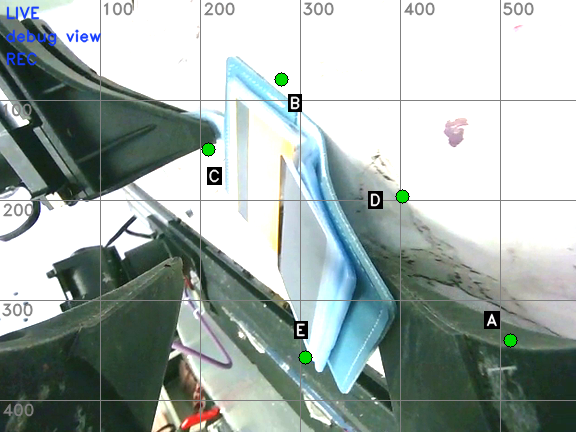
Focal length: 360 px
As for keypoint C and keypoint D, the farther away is keypoint C.
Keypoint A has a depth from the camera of 64 mm.
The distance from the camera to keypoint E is 287 mm.
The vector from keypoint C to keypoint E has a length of 180 mm.
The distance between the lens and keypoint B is 168 mm.
